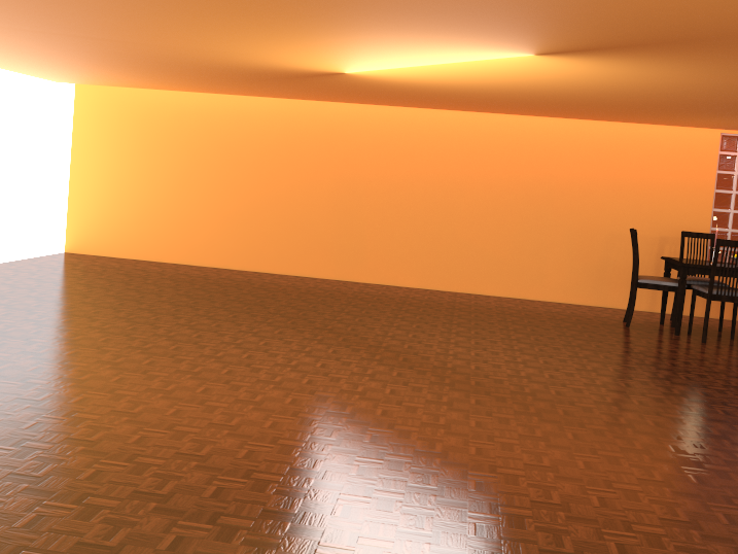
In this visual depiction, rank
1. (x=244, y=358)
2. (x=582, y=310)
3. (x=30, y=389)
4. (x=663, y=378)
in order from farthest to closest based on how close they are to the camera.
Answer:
(x=582, y=310) > (x=663, y=378) > (x=244, y=358) > (x=30, y=389)

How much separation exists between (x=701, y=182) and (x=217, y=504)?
272 inches

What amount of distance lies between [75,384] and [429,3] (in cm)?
230

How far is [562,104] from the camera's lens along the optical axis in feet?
22.8

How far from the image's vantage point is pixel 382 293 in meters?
8.31

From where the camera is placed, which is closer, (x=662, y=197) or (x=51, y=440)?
(x=51, y=440)

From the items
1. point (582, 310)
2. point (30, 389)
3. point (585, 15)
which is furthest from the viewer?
point (582, 310)

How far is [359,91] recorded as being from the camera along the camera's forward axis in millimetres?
7152

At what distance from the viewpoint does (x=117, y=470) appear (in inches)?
121

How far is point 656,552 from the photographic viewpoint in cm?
284

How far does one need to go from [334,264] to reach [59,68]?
3238mm

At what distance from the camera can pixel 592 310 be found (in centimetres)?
848

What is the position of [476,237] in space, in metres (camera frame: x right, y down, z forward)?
(1.03, -0.39, 8.87)

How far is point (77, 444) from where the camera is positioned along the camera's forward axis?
330 centimetres

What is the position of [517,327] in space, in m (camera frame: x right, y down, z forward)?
(1.12, 0.38, 7.02)

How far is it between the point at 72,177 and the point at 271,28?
5.65 meters

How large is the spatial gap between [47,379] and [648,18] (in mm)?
2992

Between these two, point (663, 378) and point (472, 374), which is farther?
point (663, 378)

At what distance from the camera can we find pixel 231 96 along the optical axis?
9.00m

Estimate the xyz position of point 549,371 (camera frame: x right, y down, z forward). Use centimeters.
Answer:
(106, 55, 547)

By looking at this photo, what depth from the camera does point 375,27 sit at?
13.2 feet

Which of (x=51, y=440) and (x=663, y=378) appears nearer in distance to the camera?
(x=51, y=440)

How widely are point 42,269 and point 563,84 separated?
4.78 metres
